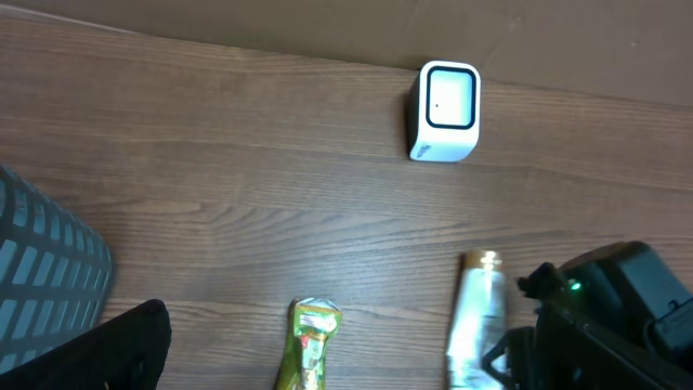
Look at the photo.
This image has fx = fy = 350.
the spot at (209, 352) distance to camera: 0.409 m
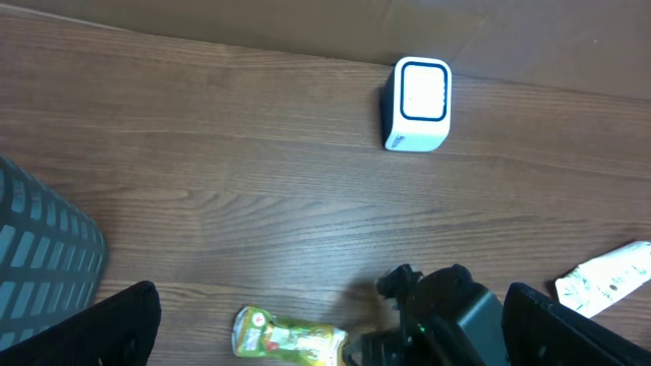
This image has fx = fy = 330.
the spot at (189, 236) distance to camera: 0.442 m
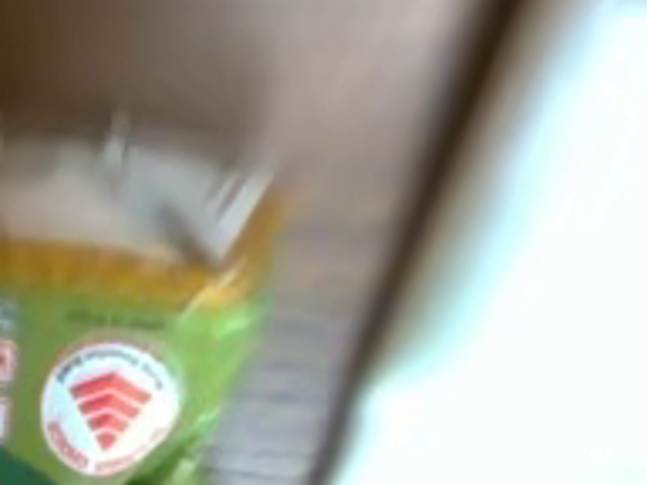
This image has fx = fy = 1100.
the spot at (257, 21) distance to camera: 0.157 m
